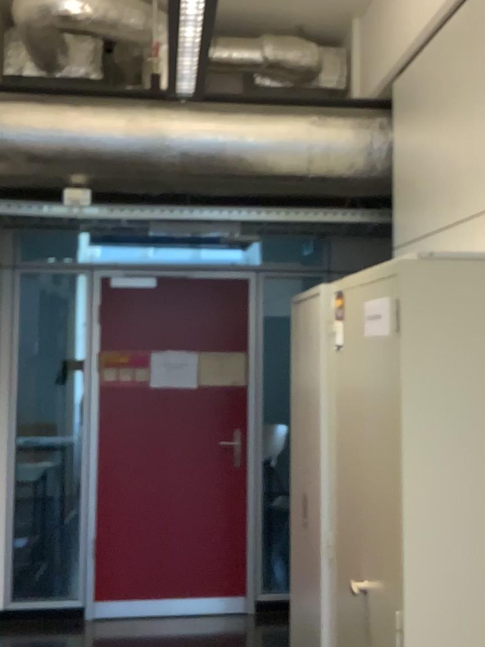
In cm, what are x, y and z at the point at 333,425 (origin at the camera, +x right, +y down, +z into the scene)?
(29, 33, 292)

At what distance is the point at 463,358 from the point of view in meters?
2.32

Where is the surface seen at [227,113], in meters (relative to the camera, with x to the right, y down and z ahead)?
(-0.07, -1.05, 4.51)

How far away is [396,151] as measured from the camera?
449 cm

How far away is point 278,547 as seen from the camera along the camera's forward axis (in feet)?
15.9

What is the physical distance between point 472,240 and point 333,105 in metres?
1.68

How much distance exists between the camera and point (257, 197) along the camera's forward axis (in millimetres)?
4777

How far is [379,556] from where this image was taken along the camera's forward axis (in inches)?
103

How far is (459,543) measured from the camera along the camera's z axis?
2.31m

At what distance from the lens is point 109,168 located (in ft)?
14.9

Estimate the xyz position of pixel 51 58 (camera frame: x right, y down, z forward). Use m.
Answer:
(-0.94, -1.30, 4.43)

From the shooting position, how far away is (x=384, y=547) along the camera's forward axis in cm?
257

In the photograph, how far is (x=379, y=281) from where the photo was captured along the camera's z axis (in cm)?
271
